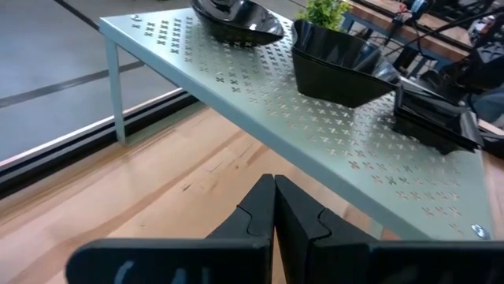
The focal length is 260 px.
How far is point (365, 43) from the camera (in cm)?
24.6
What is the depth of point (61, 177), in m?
0.267
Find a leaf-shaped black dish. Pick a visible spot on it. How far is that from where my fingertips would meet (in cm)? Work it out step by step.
Where the fingertips would meet: at (277, 188), depth ≈ 11.0 cm
Leaf-shaped black dish: at (254, 22), depth ≈ 26.2 cm
Ahead = object depth - fingertip depth = 26.2 - 11.0 = 15.2 cm
Right of the fingertips ≈ -0.9 cm
Down from the fingertips ≈ -14.4 cm
Distance = √(ahead² + right² + down²) = √(15.2² + (-0.9)² + (-14.4)²) = 21.0 cm
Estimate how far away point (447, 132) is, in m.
0.184
